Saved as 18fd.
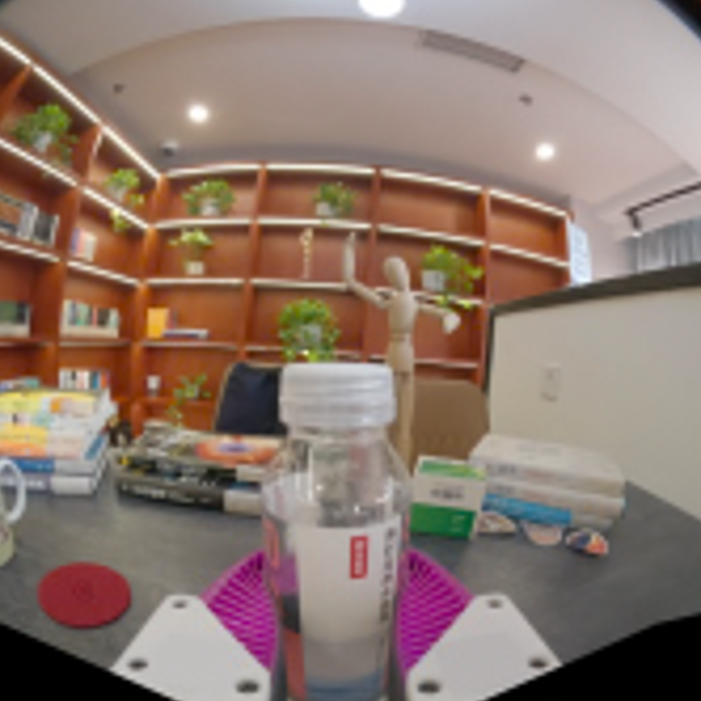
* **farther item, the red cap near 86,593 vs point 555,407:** point 555,407
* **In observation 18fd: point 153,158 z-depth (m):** 2.149
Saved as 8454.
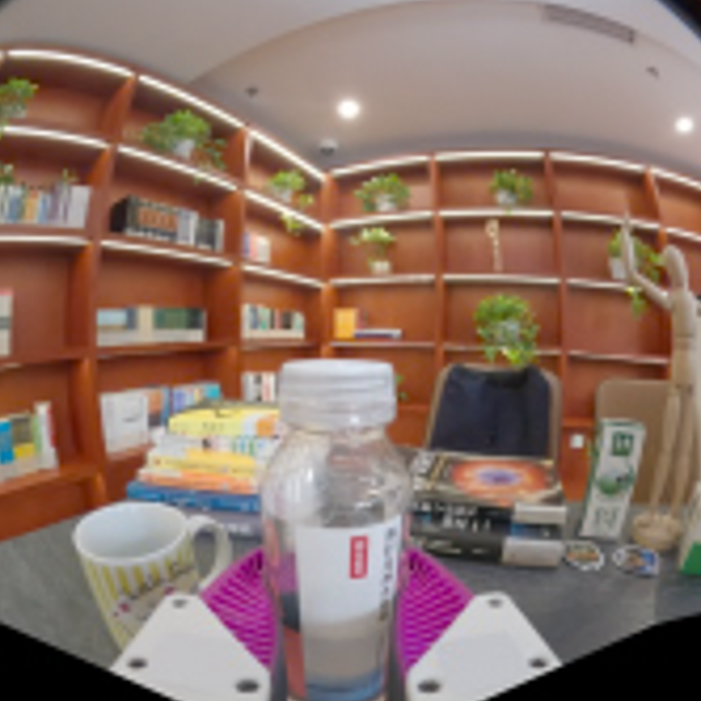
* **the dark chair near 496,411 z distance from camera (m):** 0.900
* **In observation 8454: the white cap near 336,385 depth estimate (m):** 0.108
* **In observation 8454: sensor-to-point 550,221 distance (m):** 2.015
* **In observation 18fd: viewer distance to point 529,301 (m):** 1.071
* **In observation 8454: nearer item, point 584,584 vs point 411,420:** point 584,584
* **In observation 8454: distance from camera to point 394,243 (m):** 2.500
